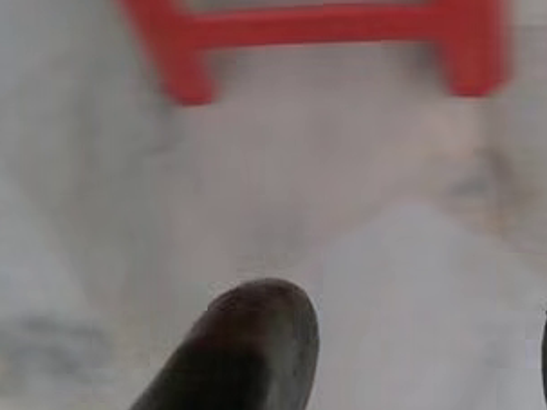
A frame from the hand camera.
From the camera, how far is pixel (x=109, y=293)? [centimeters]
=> About 69.3 centimeters.
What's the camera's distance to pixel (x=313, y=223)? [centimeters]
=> About 66.4 centimeters.
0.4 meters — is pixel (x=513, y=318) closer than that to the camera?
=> No.
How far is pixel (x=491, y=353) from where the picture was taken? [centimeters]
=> About 59.4 centimeters.
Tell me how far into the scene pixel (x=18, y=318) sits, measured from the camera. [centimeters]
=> About 71.2 centimeters.
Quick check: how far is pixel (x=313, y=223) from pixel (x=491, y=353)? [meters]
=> About 0.197 meters.
